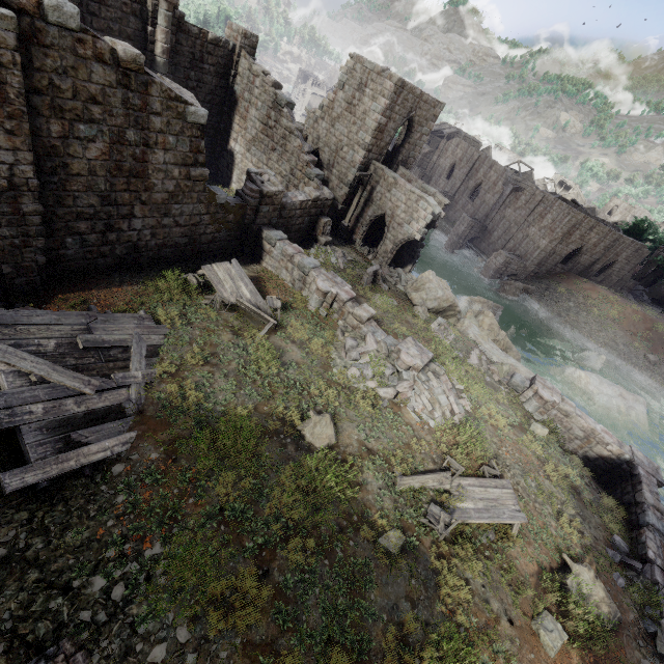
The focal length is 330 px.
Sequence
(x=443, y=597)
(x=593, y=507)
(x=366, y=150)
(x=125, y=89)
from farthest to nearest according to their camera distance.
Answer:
(x=366, y=150)
(x=593, y=507)
(x=125, y=89)
(x=443, y=597)

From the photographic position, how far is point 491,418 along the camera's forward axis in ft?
42.4

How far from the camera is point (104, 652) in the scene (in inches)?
204

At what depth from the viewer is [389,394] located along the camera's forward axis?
39.1 ft

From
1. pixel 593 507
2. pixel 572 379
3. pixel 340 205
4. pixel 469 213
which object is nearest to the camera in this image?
pixel 593 507

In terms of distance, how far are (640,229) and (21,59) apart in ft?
248

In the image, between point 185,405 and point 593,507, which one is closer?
point 185,405

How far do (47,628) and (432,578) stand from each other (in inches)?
291

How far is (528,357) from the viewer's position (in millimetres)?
27828

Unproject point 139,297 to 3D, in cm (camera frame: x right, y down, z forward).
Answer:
(-669, -121, 1155)

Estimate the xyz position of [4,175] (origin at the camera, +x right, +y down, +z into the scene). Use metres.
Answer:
(-7.80, -3.72, 7.91)

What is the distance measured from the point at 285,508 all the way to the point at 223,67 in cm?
2334

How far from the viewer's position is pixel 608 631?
328 inches

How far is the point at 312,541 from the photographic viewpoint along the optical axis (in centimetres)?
738

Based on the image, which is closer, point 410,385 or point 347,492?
point 347,492

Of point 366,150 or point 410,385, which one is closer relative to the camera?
point 410,385

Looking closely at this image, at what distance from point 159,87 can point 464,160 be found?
5396 cm

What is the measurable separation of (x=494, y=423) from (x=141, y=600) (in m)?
12.1

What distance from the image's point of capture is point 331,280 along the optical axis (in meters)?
14.7

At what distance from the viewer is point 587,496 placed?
12.0 metres

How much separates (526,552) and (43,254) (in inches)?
639

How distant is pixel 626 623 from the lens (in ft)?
28.5

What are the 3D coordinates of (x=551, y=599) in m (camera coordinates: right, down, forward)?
(5.60, 6.81, 8.47)
